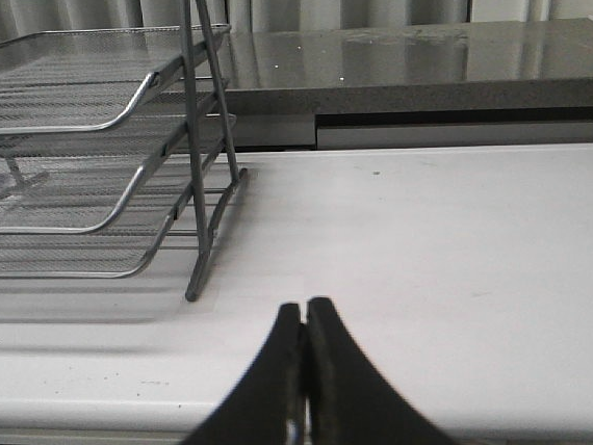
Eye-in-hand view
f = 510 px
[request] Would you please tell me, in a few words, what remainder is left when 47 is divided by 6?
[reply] A remainder of 5
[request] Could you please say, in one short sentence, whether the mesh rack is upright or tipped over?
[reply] The mesh rack is upright.
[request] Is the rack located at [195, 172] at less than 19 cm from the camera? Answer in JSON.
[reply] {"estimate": false}
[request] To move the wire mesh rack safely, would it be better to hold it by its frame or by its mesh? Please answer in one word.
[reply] Frame
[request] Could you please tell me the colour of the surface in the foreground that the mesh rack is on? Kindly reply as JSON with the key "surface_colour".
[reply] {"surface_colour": "white"}
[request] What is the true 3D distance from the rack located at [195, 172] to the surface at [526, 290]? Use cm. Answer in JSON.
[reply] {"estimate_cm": 30.5}
